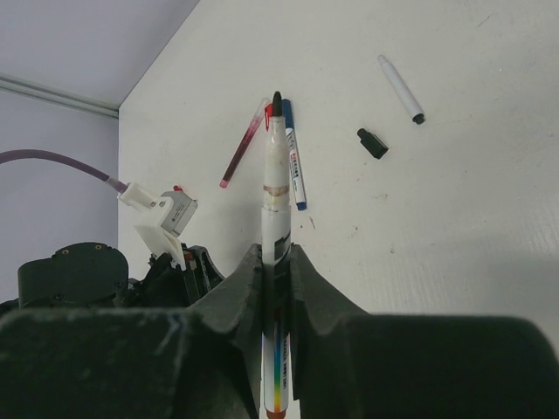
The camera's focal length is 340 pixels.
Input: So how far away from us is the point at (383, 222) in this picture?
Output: 30.9 cm.
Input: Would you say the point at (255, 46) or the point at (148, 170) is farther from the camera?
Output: The point at (148, 170).
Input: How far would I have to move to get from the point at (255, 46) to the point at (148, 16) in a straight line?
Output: 33.5 cm.
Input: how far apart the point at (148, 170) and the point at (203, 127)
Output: 22.5 cm.
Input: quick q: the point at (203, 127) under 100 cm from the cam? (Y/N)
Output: Y.
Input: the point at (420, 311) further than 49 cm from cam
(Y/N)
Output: N.
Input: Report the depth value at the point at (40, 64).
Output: 76.2 cm.
